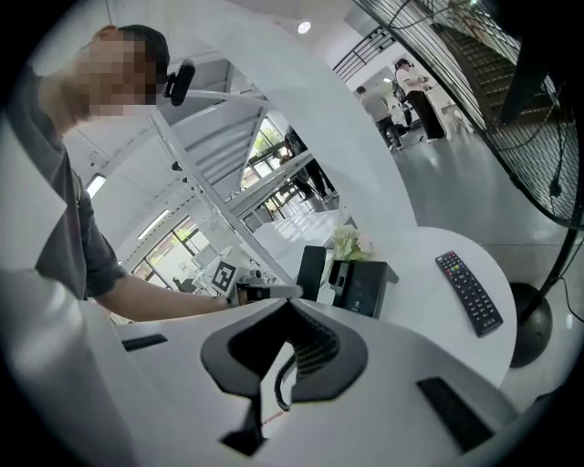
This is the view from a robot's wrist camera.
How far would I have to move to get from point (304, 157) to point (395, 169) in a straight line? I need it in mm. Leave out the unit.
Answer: 433
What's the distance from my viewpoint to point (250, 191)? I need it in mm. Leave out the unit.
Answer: 515
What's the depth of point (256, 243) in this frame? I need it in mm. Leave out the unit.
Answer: 498
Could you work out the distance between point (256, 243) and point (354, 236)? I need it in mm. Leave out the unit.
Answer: 334
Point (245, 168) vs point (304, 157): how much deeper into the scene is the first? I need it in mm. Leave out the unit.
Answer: 903
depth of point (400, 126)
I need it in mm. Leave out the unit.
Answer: 2698
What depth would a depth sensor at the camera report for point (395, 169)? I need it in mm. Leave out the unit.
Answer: 514
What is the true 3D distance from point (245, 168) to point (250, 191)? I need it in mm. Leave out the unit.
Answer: 1237
